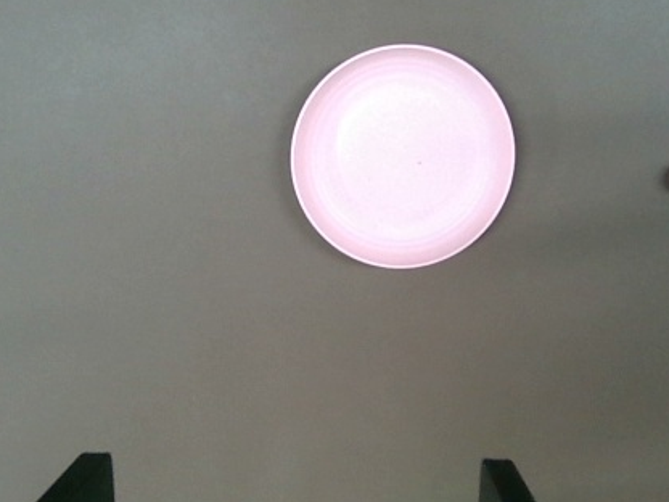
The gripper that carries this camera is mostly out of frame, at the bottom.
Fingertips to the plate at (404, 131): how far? About 445 mm
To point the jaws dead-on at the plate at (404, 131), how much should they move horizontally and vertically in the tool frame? Right 71 mm, up 143 mm
